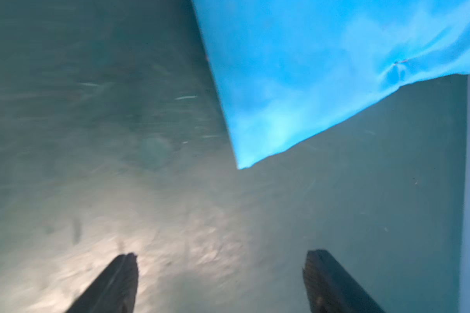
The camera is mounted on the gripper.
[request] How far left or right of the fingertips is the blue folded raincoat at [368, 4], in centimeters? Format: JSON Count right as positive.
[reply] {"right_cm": 7.3}
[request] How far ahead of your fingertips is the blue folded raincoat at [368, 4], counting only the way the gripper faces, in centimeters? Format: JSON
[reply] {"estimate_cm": 7.7}
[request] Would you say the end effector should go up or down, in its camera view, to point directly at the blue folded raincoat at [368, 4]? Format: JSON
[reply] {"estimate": "up"}
